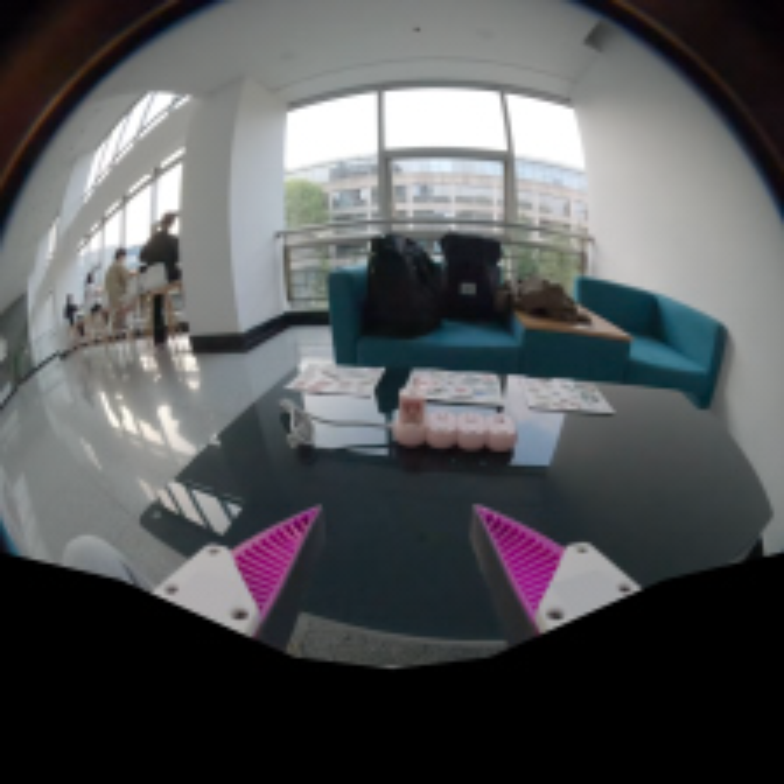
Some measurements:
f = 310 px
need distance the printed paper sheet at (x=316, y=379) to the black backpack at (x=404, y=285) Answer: roughly 52.3 cm
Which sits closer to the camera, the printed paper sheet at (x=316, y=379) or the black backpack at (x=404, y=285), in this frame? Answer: the printed paper sheet
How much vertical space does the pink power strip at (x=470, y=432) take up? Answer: roughly 3.4 cm
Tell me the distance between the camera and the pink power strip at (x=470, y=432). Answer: roughly 45.7 cm
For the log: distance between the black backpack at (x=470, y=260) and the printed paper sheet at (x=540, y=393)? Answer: roughly 94.4 cm
